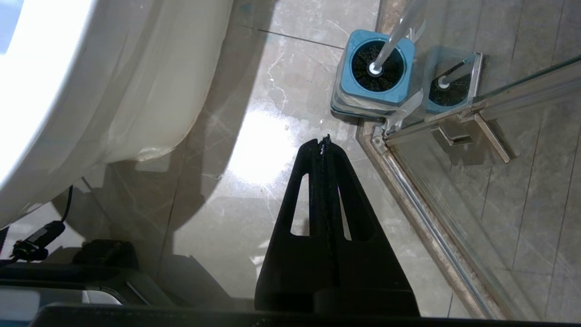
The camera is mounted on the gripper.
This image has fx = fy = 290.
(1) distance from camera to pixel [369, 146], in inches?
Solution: ~21.8 inches
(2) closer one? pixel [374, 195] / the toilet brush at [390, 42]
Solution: the toilet brush at [390, 42]
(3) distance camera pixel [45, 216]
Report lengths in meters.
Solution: ~0.571 meters
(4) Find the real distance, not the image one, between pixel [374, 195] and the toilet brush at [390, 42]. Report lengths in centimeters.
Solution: ~31.9 centimeters
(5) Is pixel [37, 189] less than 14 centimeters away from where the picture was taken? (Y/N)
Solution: N
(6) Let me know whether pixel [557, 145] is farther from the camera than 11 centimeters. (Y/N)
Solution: Y
